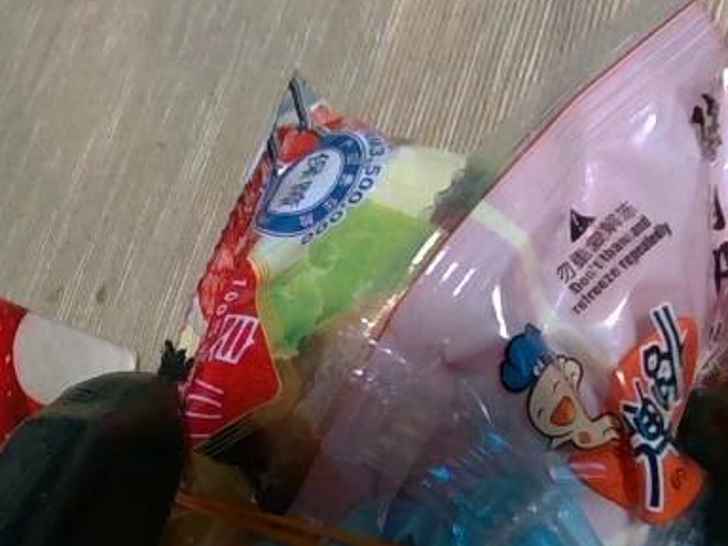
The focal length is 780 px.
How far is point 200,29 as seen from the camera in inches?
6.97

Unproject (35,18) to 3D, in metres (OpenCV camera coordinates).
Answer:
(-0.086, -0.066, 0.206)

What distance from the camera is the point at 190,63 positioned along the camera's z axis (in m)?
0.175

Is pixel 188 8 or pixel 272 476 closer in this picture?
pixel 272 476

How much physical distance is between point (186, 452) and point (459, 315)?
0.040 meters

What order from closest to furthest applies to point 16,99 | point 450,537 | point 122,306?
point 450,537 < point 122,306 < point 16,99

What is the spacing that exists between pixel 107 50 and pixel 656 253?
0.150m

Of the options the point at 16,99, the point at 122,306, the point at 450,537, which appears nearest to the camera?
the point at 450,537

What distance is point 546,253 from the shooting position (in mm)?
81

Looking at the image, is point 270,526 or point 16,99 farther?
point 16,99

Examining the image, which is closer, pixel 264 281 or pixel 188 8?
pixel 264 281

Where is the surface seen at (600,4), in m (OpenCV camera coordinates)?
(0.041, -0.046, 0.135)

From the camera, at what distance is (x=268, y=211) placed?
0.102 m

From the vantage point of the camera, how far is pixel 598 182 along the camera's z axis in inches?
3.28

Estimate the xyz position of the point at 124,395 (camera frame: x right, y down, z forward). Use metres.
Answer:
(-0.028, 0.014, 0.089)

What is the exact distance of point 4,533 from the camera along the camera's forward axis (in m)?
0.060

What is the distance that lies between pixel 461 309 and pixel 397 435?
0.015m

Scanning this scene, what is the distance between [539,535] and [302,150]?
60 millimetres

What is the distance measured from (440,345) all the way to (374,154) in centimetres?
3.2

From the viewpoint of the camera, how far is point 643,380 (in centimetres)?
8.3

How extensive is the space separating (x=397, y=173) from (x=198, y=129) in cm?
8.4

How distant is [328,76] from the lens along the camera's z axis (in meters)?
0.157

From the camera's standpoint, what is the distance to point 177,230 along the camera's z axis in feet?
0.530
